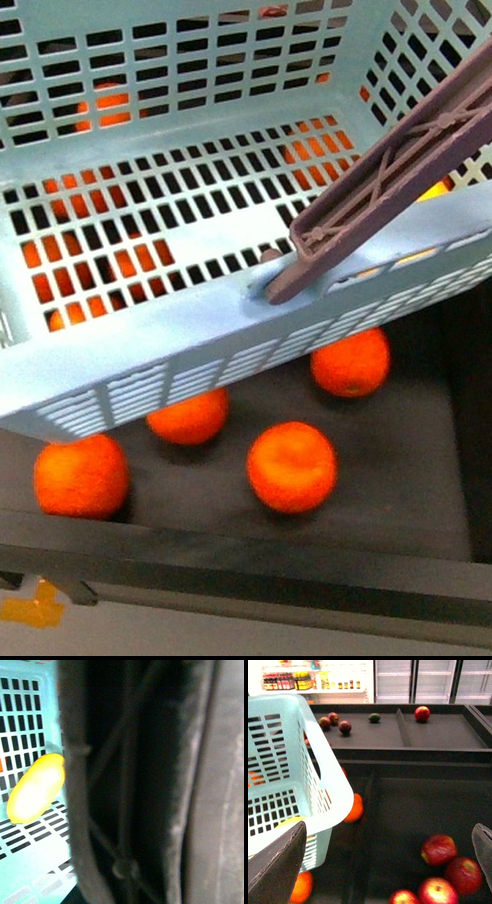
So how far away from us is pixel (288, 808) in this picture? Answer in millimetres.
Depth: 425 millimeters.
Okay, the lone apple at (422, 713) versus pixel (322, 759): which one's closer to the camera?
Pixel (322, 759) is the nearer one.
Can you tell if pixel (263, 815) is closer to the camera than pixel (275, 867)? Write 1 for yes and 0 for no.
0
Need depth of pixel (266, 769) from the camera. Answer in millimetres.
About 537 millimeters.
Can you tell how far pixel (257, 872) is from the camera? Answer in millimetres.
It's about 66 millimeters away.
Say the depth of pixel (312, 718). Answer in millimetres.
Maybe 316 millimeters.
